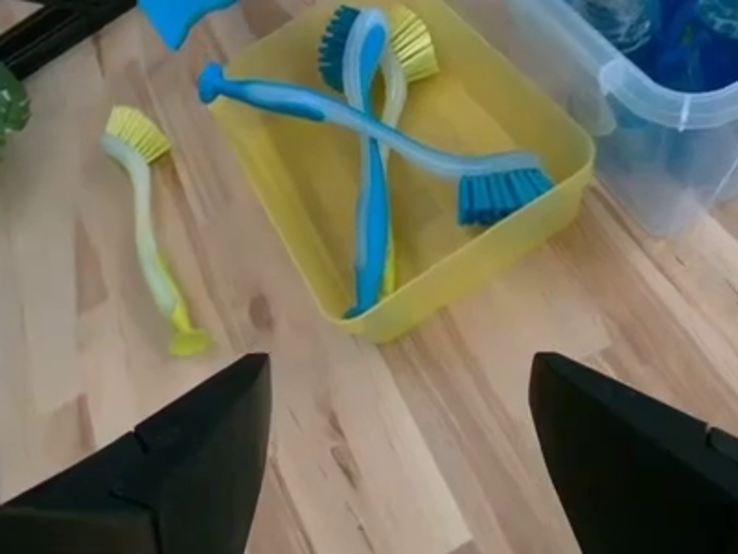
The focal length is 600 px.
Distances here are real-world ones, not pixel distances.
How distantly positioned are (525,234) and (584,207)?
61 mm

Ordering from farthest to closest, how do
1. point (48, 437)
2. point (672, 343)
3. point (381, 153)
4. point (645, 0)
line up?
point (48, 437) > point (381, 153) > point (672, 343) > point (645, 0)

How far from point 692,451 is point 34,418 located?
0.512 m

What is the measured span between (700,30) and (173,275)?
39.4 centimetres

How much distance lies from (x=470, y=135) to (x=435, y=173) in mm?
65

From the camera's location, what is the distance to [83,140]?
0.595 meters

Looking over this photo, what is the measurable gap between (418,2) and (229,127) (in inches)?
6.90

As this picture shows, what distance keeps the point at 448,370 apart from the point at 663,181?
0.546 feet

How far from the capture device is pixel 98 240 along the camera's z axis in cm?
52.9

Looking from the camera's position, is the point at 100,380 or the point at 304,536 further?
the point at 100,380

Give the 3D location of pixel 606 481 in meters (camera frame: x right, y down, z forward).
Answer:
(0.032, 0.028, 0.082)

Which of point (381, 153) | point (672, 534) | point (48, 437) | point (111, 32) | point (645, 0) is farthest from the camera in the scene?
point (111, 32)

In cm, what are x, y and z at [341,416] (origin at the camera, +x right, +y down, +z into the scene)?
(-1.8, 9.1, 39.1)

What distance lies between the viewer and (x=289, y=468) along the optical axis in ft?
1.275

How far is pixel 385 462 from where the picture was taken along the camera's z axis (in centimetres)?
37.1

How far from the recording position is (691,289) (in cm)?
35.8

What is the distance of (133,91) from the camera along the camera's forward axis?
60.4 cm

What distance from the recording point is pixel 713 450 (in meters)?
0.070

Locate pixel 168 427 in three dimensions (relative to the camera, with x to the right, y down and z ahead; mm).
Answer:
(-25, 19, 75)

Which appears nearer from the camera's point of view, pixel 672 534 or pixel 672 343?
pixel 672 534

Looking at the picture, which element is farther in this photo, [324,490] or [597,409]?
[324,490]

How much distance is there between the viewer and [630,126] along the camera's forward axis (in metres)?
0.323

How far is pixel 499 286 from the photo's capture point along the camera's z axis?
39.4cm
